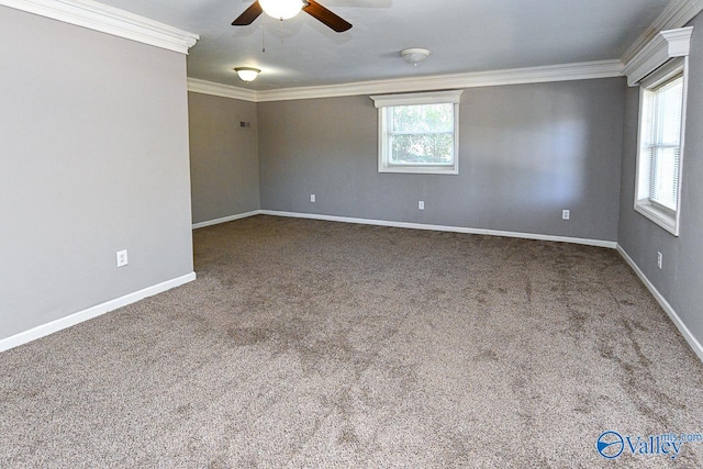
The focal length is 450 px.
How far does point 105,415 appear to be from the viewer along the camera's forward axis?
6.79 feet

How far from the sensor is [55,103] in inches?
116

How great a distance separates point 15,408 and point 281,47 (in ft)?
12.0

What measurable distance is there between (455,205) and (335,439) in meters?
4.96

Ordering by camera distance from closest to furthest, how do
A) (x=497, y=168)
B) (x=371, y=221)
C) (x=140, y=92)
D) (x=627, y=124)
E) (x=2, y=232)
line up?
(x=2, y=232) < (x=140, y=92) < (x=627, y=124) < (x=497, y=168) < (x=371, y=221)

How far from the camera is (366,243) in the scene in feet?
18.9

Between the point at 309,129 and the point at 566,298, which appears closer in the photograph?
the point at 566,298

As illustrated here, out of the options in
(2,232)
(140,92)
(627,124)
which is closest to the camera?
(2,232)

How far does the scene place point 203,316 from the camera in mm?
3291

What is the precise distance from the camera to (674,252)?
10.4ft

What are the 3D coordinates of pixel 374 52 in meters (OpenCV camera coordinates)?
(0.23, -1.87, 4.64)

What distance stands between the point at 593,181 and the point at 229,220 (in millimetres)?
5322

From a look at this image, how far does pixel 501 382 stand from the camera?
7.66 feet

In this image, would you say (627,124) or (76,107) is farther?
(627,124)

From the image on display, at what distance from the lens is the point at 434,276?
428cm

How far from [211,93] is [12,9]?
4.20 metres

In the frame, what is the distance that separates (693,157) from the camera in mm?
2859

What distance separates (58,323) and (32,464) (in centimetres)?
154

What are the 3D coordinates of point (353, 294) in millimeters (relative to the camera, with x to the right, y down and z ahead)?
(14, 502, 3762)

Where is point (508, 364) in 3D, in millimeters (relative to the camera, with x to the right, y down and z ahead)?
(876, 725, 2535)

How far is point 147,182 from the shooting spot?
3658 millimetres

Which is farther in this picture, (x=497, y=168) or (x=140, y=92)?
(x=497, y=168)

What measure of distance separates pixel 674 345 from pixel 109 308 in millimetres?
3843
